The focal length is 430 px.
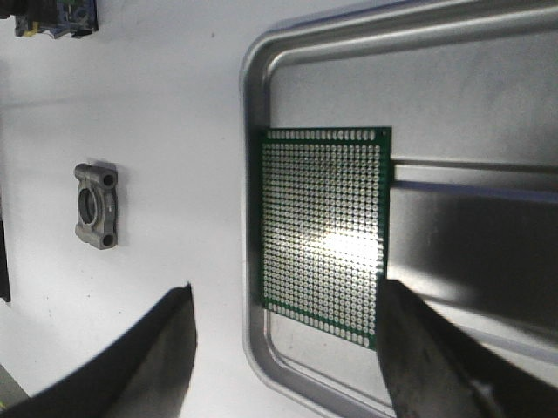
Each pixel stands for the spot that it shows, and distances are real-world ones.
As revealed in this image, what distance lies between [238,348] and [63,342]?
0.24 m

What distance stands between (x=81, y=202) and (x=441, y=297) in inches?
9.76

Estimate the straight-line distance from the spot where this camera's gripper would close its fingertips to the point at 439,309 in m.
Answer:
0.05

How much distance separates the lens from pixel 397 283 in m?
0.11

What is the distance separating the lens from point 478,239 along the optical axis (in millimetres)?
127

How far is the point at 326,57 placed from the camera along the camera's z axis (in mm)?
156

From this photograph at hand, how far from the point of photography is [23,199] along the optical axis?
1.346 ft

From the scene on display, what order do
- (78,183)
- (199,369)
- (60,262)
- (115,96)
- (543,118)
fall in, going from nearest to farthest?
(543,118) → (199,369) → (115,96) → (78,183) → (60,262)

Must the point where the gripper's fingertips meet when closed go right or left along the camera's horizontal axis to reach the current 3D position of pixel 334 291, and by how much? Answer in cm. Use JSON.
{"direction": "right", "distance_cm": 1.9}

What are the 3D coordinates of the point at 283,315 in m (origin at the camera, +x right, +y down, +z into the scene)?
(0.003, 0.050, 0.185)

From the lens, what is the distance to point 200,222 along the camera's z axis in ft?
0.73

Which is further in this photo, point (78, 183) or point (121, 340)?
point (78, 183)

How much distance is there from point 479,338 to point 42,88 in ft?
1.16

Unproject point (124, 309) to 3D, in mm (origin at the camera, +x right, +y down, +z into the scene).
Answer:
(-103, 75, 293)

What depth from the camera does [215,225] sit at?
215 millimetres

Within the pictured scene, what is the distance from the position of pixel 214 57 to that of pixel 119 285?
6.83 inches

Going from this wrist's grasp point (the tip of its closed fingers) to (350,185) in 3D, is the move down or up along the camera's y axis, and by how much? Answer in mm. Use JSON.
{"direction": "up", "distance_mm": 37}

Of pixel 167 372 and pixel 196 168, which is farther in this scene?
pixel 196 168

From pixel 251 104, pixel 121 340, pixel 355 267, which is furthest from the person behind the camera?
pixel 251 104

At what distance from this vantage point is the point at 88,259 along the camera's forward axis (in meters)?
0.32

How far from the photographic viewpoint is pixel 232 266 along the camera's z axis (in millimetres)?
210

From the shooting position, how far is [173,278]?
0.810 ft

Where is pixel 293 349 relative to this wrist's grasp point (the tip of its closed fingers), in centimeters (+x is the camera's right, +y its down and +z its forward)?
(0.4, 3.2, 6.7)

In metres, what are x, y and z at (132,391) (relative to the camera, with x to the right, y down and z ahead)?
(-0.024, 0.033, 0.073)

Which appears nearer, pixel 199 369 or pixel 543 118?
pixel 543 118

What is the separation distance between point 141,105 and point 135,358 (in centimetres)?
19.5
